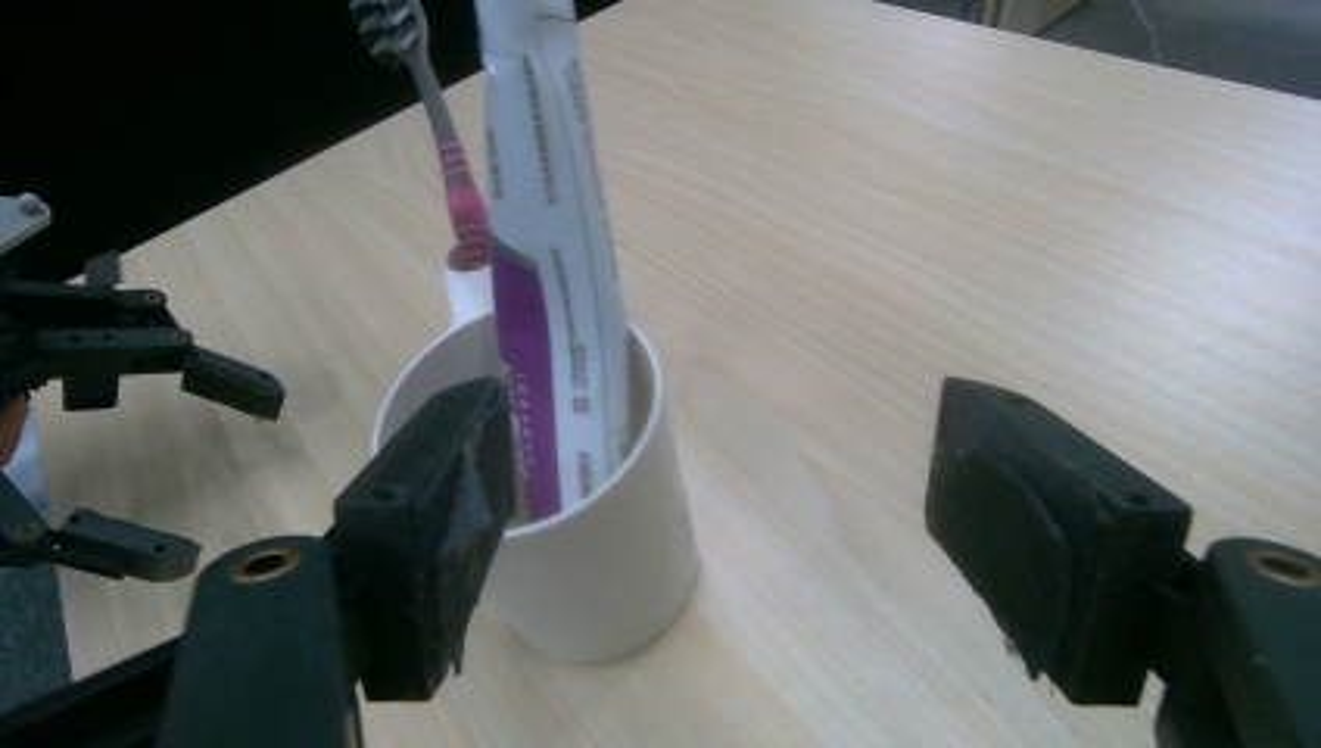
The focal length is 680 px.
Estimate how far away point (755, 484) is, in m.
0.257
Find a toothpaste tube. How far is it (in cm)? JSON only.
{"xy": [562, 325], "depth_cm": 17.8}
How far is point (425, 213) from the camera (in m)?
0.413
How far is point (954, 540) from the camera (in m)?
0.091
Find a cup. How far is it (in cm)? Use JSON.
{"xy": [593, 568], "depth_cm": 17.1}
